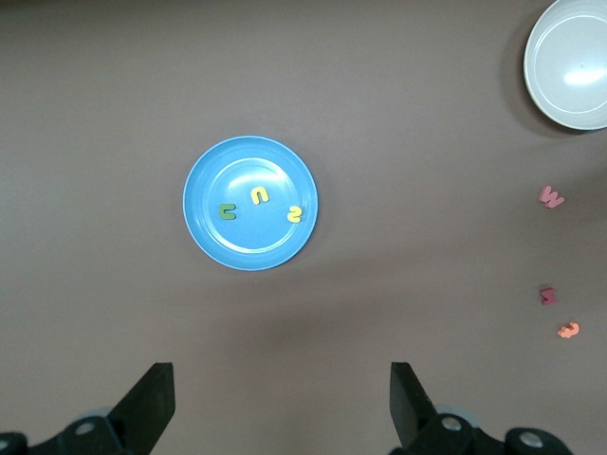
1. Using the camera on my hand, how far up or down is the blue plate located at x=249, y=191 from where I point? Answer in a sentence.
In the gripper frame, the vertical correction needed to align with the blue plate located at x=249, y=191 is 87 mm up.
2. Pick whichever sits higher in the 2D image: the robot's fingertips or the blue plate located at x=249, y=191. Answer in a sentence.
The blue plate located at x=249, y=191 is higher in the 2D image.
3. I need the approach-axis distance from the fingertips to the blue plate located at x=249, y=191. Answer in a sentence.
In the gripper's forward direction, the gap from the tips to the blue plate located at x=249, y=191 measures 397 mm.
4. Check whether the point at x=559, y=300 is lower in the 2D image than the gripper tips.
No.
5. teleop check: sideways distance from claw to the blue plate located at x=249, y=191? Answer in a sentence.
The left/right gap between the gripper fingers and the blue plate located at x=249, y=191 measures 75 mm left.
